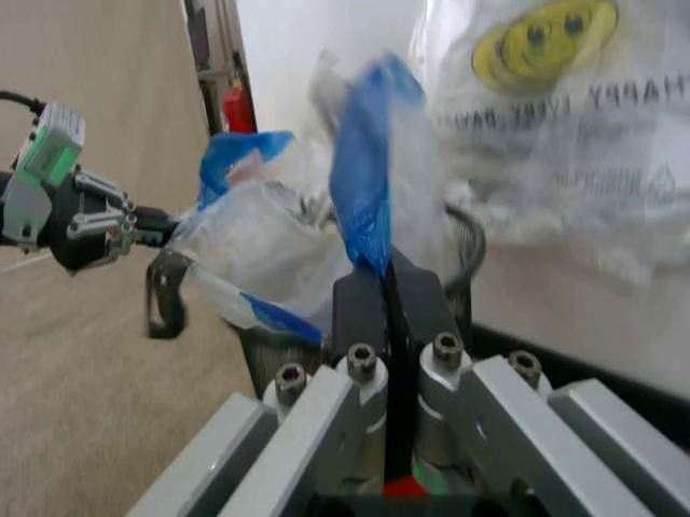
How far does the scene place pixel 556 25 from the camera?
1.186 feet

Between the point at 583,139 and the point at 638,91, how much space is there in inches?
1.97

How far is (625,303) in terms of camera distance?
390mm

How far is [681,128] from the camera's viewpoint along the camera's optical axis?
30.1 cm

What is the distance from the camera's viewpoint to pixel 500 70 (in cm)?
40.6

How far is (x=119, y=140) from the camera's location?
6.104 feet

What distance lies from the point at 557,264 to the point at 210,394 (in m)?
0.590

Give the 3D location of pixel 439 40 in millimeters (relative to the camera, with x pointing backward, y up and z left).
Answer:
(-462, 218, -130)

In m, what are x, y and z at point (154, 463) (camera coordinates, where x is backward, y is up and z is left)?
(-0.543, -0.238, 0.290)

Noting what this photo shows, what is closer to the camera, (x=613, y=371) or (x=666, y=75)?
(x=666, y=75)

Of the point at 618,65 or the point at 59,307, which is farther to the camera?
the point at 59,307

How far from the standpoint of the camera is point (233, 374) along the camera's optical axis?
70.0 cm

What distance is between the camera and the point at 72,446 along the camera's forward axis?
0.609 m

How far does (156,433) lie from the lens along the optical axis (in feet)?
1.965

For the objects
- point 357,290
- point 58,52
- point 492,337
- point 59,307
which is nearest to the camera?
point 357,290

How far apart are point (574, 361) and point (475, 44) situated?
34.0 centimetres

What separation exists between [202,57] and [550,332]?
3662mm

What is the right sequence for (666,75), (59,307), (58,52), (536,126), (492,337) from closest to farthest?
1. (666,75)
2. (536,126)
3. (492,337)
4. (59,307)
5. (58,52)

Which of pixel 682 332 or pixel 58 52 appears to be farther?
pixel 58 52

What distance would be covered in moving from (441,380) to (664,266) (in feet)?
1.279

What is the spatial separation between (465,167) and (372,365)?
41.2 cm

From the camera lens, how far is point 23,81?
1.584 m

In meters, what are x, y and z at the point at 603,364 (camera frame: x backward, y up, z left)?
(-0.446, -0.100, -0.337)
